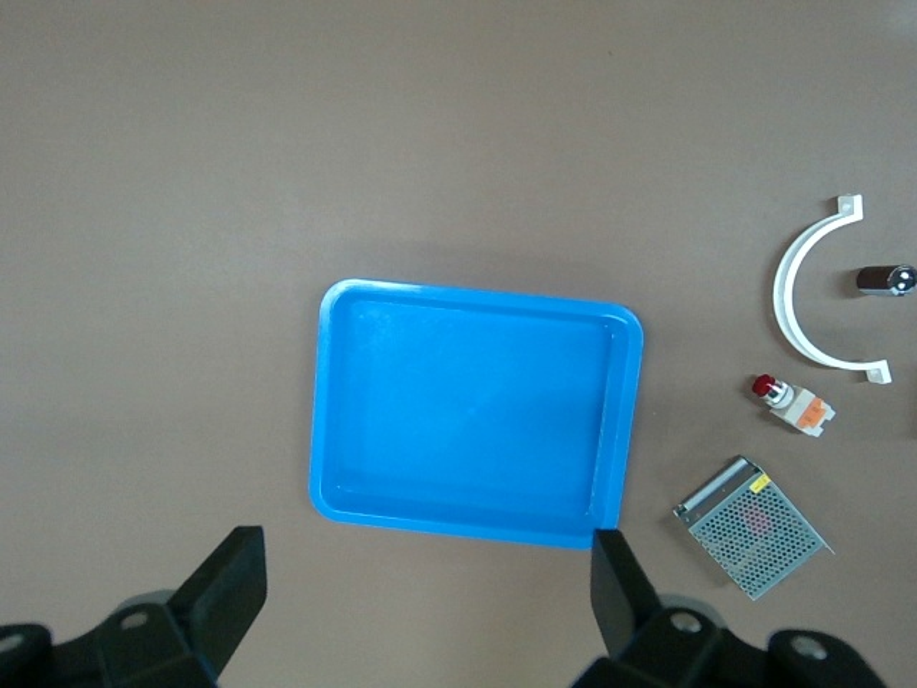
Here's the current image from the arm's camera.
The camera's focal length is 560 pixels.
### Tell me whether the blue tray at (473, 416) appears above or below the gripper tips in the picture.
above

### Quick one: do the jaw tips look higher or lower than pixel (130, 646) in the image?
higher

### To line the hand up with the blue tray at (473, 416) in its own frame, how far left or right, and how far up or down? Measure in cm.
right by 2.1 centimeters, then down by 4.9 centimeters

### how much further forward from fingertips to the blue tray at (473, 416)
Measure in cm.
44.3 centimeters

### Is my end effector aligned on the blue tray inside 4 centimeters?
no

